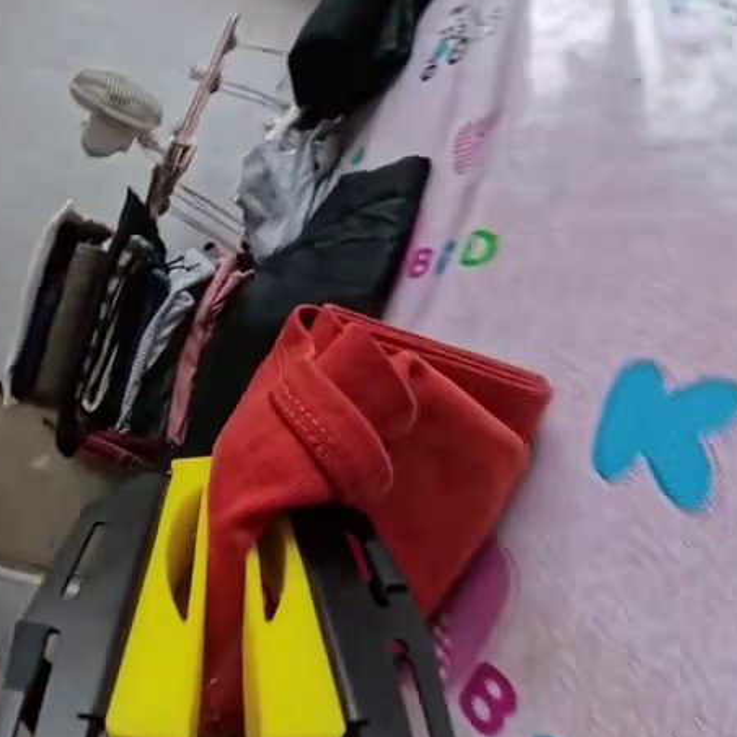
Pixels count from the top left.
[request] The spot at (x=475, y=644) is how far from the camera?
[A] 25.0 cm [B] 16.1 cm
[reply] A
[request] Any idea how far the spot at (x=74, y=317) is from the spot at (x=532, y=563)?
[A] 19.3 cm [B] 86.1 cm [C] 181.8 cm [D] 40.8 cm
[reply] B
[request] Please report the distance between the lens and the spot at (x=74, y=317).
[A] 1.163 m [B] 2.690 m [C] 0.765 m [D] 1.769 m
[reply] C
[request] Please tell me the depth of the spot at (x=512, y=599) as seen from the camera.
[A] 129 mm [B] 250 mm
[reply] B
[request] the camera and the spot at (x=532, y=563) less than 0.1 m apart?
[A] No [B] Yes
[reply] A
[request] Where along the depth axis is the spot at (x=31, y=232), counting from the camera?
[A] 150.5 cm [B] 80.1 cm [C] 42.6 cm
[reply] A
